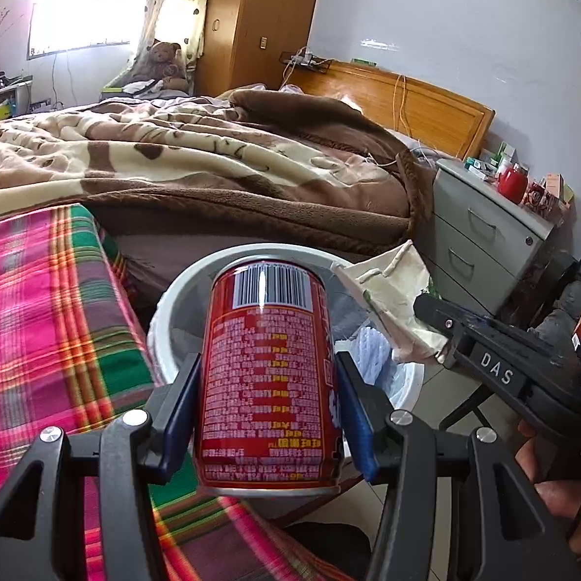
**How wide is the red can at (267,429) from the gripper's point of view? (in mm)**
43 millimeters

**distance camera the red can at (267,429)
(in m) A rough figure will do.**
0.07 meters

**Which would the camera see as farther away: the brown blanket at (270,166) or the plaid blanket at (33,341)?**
The brown blanket

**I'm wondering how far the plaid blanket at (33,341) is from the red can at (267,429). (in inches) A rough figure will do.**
9 inches

